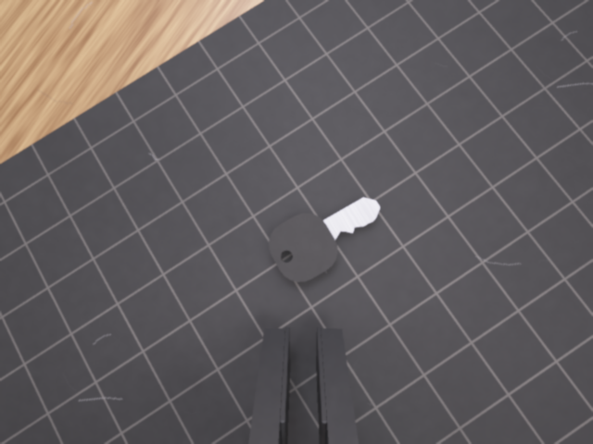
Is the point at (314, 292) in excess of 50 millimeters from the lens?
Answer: yes
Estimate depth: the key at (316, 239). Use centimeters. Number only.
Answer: 11.4
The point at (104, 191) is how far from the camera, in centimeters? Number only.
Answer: 12.4
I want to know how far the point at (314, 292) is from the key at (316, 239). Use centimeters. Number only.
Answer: 1.8
